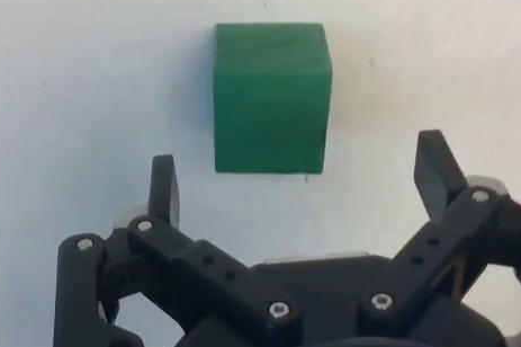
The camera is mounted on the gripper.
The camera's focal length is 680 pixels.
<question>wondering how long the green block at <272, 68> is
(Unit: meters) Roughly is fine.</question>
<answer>Looks like 0.07 meters.</answer>
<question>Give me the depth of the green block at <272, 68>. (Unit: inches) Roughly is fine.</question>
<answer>I'd estimate 11 inches.</answer>
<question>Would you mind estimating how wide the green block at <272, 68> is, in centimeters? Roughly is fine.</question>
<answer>Looks like 5 centimeters.</answer>
